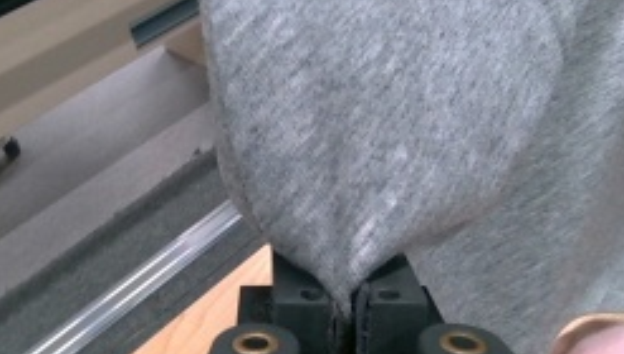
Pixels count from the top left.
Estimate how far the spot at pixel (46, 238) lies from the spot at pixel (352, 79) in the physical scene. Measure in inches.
58.9 inches
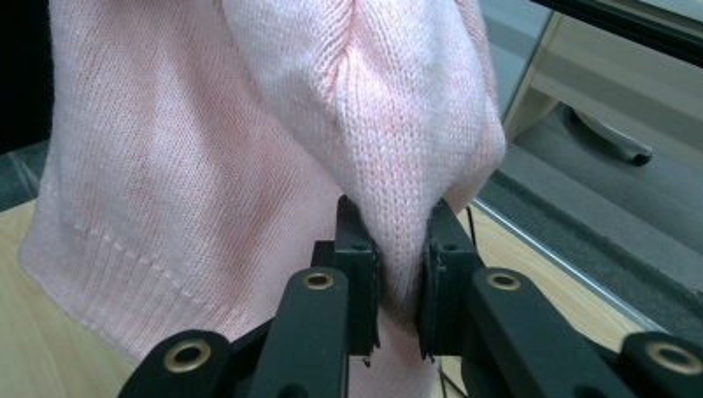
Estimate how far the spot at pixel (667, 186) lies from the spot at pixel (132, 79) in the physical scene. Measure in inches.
75.2 inches
